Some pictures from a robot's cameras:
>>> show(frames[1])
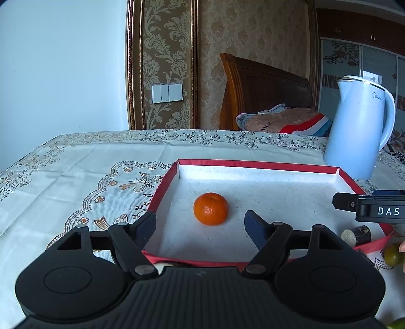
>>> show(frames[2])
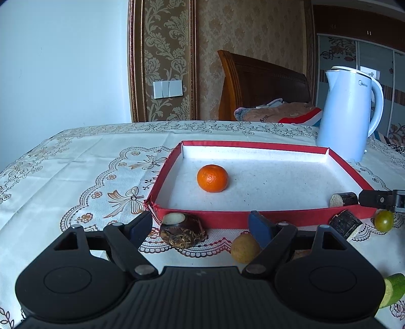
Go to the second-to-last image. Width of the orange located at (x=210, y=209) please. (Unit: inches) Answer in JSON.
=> {"value_in": 1.7}
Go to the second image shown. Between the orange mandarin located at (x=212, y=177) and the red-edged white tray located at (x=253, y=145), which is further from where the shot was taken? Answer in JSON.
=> {"value": "red-edged white tray"}
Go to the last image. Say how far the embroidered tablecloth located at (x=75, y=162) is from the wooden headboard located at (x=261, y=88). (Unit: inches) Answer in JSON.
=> {"value_in": 55.5}
